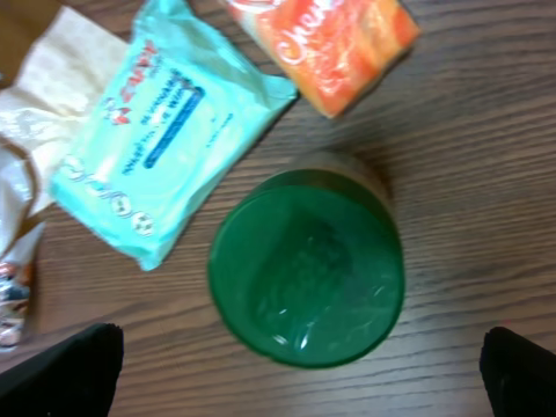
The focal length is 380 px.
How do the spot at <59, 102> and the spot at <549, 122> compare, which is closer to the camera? the spot at <549, 122>
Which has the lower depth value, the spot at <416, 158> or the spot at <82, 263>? the spot at <416, 158>
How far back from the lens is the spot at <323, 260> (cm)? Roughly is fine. 12 centimetres
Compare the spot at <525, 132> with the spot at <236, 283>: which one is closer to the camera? the spot at <236, 283>
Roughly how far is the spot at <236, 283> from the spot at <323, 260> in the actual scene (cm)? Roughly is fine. 3 centimetres
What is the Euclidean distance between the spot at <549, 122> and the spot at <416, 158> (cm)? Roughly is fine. 6 centimetres
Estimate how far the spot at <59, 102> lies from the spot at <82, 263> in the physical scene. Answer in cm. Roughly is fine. 10 centimetres
